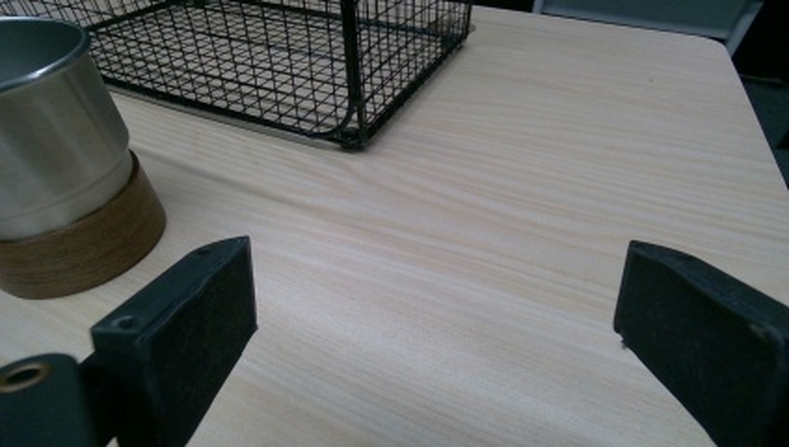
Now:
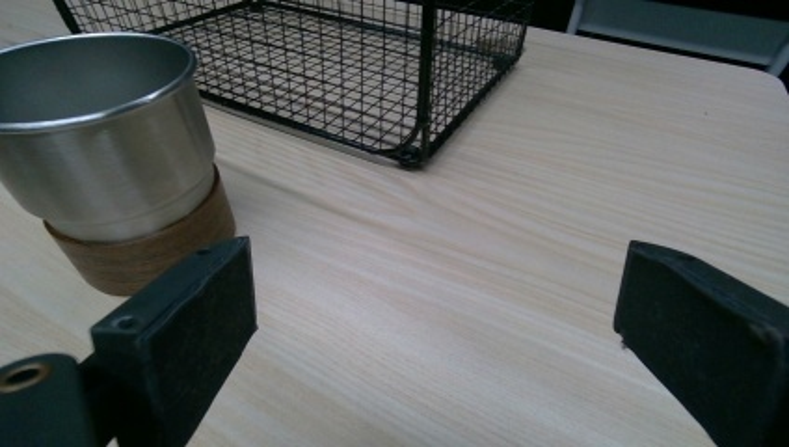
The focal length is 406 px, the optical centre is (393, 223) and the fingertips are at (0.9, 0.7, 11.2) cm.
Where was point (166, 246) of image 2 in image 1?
[79, 242]
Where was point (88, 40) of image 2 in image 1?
out of view
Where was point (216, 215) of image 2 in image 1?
[137, 207]
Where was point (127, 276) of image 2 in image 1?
[37, 277]
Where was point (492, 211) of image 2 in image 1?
[434, 187]
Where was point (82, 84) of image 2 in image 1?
out of view
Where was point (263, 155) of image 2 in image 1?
[200, 147]
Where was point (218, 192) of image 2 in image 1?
[138, 183]
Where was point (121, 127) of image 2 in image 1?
[4, 109]
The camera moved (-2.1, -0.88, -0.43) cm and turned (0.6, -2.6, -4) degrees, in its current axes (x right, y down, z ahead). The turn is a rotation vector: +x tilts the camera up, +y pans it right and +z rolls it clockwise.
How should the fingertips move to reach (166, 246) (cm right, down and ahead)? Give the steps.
Match in image 1: (79, 242)
Lens distortion: small
Without the rotation = (79, 242) rotated by (-0.6, 2.6, 4) degrees = (107, 225)
Disparity in x = 107 - 166 = -59 px
Pixels from centre = 107 - 393 = -286 px
Depth = (focal length * move right - pixels from centre * move ahead) / disparity = (406 * (-2.1) - (-286) * (-0.43)) / (-59) = (-852.6 - 122.98) / (-59) = -975.58 / (-59) = 16.5 cm
Right of the camera = (x - centre x) * depth / focal length = (166 - 393) * 16.5 / 406 = -9.2 cm
Down from the camera = (y - centre y) * depth / focal length = (246 - 223) * 16.5 / 406 = 0.9 cm
From the fingertips = (right, down, depth) - fingertips = (-9.2, 0.9, 16.5) - (0.9, 0.7, 11.2) = (-10.1, 0.2, 5.3) cm
Would the fingertips close on that exact spot? no
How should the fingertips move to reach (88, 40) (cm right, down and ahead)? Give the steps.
Match in image 1: out of view, so can't triangulate
Depth ~ 16.8 cm
Right of the camera ~ -12.8 cm
Down from the camera ~ -7.7 cm
From the fingertips = (right, down, depth) - fingertips = (-12.8, -7.7, 16.8) - (0.9, 0.7, 11.2) = (-13.7, -8.4, 5.6) cm
Would the fingertips close on that exact spot? no
